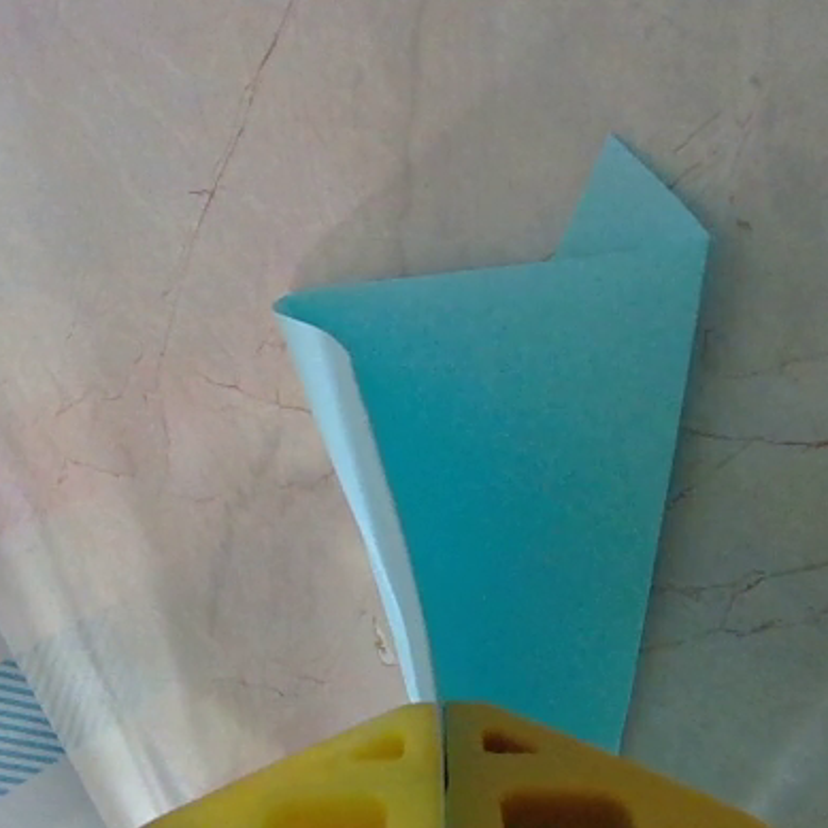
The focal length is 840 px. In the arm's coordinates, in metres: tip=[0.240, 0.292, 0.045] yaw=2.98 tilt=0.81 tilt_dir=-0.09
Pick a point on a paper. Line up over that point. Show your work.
Paper: pixel (499, 405)
Where the gripper would land: (613, 616)
Gap right in the image ≈ -0.017 m
Gap up in the image ≈ 0.027 m
Image right, in the arm's axes = (cos(yaw), sin(yaw)) = (cos(2.98), sin(2.98)) = (-0.987, 0.161)
Image up, in the arm's axes = (-sin(yaw), cos(yaw)) = (-0.161, -0.987)
Move = gap right · image right + gap up · image up = -0.017 · (-0.987, 0.161) + 0.027 · (-0.161, -0.987) = (0.012, -0.029) m
Goal = tip + move = (0.240, 0.292) + (0.012, -0.029) = (0.252, 0.263) m
Length of the move = √(0.012² + (-0.029)²) = 0.031 m
Lined up to begin with (within 0.02 m)? 0.031 ≥ 0.02, so no
